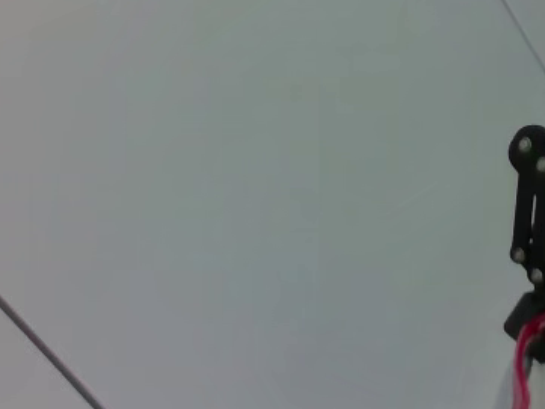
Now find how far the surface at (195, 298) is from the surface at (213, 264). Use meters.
approximately 0.019 meters
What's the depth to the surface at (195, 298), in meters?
approximately 0.444 meters
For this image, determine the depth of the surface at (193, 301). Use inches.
approximately 17.4 inches
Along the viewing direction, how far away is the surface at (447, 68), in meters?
approximately 0.571 meters
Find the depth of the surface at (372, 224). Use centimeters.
approximately 52.1 centimeters
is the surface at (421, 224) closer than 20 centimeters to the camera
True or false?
false
